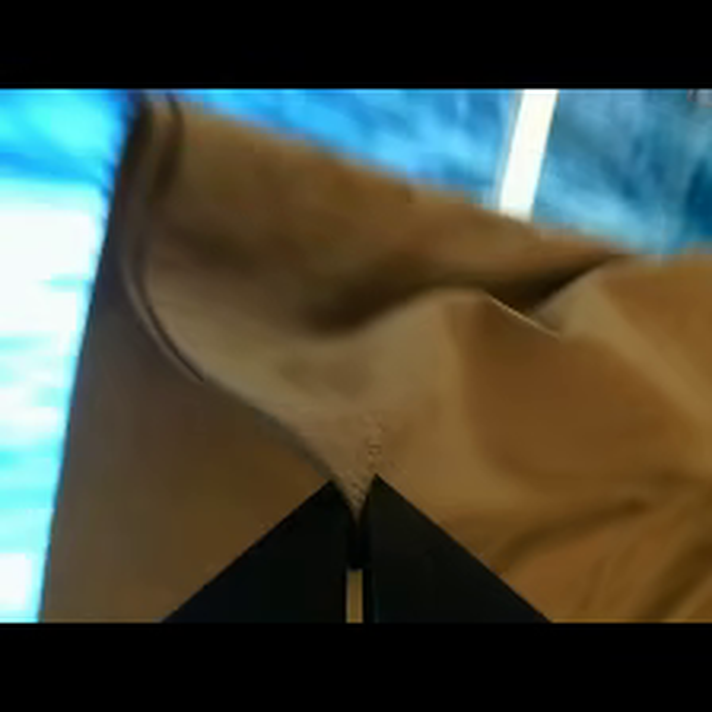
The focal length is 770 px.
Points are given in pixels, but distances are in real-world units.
Operator: distance the point at (61,313) and the point at (20,125)
Robot: 0.050 m.
Operator: In this picture, how far from the camera is the point at (23,532)?
Robot: 0.216 m.
Operator: So how far is the point at (23,468) from the point at (710,236)?
Robot: 0.330 m.
Operator: how far away is the point at (20,125) from the camera in this shot
Robot: 0.200 m.
Operator: hey which is further back, the point at (710,236) or the point at (23,468)
Robot: The point at (710,236).
Operator: The point at (42,131) to the point at (27,417), how far?
Robot: 0.078 m.
Operator: Could you estimate how far the point at (61,313) is from the camera?
Robot: 0.213 m.
Operator: How far does the point at (27,417) lie from the point of view of this shot?
Robot: 0.212 m.
